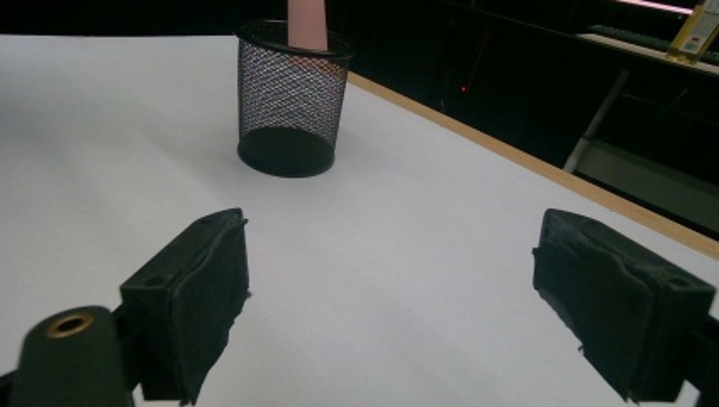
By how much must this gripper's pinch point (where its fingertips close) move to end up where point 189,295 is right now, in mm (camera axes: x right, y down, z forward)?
(-39, 10, -46)

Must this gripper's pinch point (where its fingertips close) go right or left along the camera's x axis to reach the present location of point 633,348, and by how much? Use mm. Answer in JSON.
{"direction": "right", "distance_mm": 41}

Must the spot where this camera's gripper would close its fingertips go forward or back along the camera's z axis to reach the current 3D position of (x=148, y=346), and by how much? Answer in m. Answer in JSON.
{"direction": "back", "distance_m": 0.049}

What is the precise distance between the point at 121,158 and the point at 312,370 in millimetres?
218

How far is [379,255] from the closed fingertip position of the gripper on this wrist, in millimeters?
127

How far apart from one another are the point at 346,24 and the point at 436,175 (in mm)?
1444

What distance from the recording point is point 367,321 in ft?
0.632

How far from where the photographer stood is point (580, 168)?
1514 mm

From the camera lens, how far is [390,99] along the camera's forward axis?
1.829 feet

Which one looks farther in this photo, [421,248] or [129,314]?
[421,248]

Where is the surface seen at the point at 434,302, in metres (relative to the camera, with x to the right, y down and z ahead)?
(0.044, 0.057, 0.212)

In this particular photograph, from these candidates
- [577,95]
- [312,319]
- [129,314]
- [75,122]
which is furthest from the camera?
[577,95]

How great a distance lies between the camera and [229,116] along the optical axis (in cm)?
36.6

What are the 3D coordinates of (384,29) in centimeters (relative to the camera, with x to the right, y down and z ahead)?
(10.8, -74.1, 156.9)

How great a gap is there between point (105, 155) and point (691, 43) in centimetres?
126.0

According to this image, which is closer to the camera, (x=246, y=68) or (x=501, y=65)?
(x=246, y=68)

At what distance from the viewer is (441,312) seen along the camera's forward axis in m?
0.206

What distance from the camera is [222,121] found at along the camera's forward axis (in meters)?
0.354

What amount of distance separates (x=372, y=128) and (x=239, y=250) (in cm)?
33.7

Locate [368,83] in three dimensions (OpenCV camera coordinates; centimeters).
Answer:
(1.6, -19.5, 60.2)

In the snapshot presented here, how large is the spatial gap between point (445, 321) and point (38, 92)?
1.306 ft

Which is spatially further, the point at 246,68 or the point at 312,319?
the point at 246,68

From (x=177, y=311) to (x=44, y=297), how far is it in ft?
0.523

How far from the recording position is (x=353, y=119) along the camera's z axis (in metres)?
0.418

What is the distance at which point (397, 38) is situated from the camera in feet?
5.133

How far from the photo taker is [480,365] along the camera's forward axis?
0.599 feet

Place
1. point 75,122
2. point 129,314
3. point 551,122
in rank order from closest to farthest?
point 129,314, point 75,122, point 551,122
